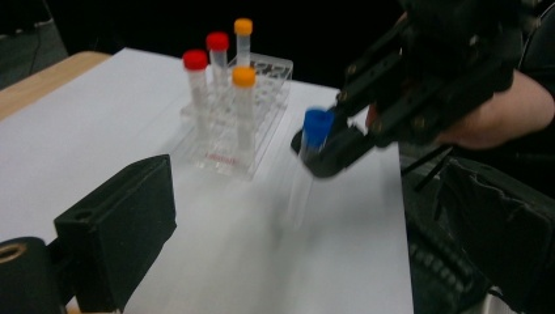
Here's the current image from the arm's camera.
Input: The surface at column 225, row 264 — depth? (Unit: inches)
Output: Roughly 9.7 inches.
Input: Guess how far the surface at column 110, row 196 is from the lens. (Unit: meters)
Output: I'd say 0.063 meters.
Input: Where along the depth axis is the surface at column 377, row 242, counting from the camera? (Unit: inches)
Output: Approximately 10.8 inches.
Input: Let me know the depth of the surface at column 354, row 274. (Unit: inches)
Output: It's about 9.8 inches away.
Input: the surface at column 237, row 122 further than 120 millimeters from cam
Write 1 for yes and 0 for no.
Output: 1
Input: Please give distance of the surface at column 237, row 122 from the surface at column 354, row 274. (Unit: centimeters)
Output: roughly 17.7 centimeters
